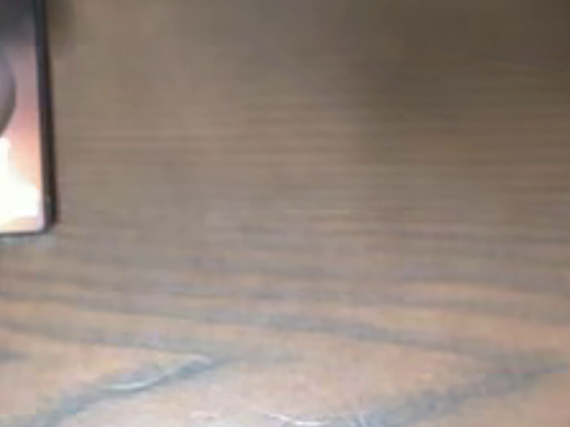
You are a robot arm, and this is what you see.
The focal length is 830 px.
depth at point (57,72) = 321 mm
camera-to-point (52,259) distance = 312 mm
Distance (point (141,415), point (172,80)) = 126 mm
